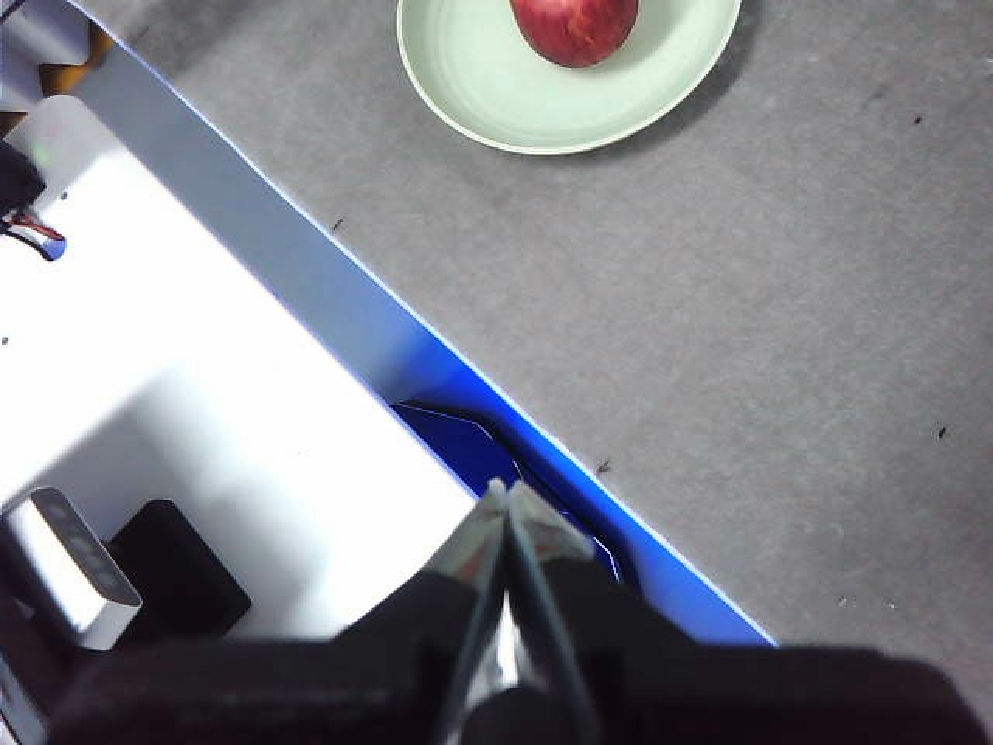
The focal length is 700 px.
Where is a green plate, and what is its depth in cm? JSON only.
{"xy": [543, 93], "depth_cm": 42.4}
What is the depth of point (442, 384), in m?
1.226
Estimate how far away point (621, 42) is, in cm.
39.4
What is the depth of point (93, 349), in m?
0.447
